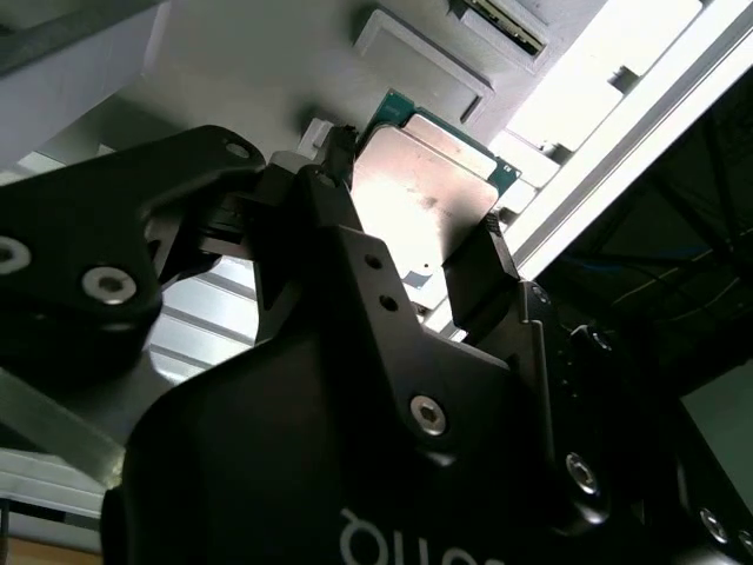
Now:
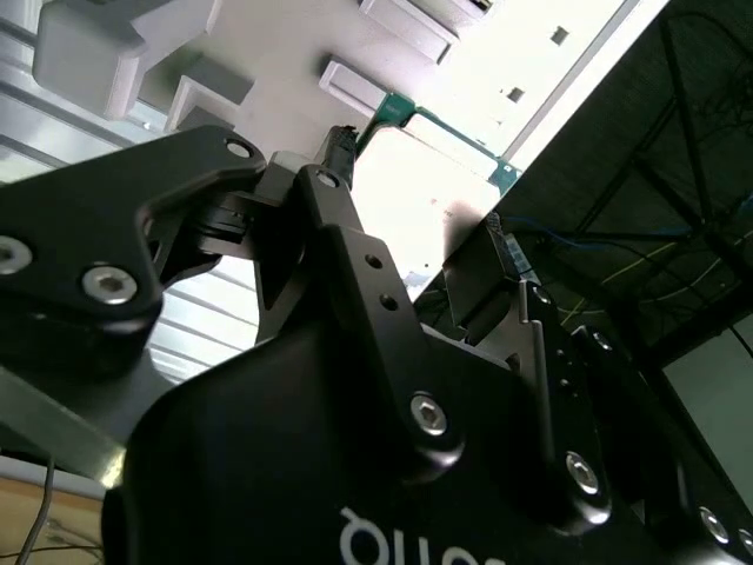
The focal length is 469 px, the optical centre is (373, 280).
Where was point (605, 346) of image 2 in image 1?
on the gripper
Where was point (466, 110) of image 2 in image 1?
hidden
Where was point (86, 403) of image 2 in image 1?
on the gripper
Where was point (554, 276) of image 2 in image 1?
[565, 298]
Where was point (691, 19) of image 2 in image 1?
hidden
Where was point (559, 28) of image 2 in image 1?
[624, 70]
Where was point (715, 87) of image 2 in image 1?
[741, 100]
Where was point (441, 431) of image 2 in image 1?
on the gripper
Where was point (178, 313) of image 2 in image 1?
hidden
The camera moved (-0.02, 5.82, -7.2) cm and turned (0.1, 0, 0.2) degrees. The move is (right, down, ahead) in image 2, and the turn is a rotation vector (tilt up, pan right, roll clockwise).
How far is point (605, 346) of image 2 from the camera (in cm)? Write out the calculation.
Same point in image 1: it moves with the camera, so can't triangulate
Estimated depth ≈ 12.3 cm
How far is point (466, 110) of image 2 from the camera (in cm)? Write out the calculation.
Same point in image 1: hidden, so can't triangulate
Estimated depth ≈ 30.3 cm
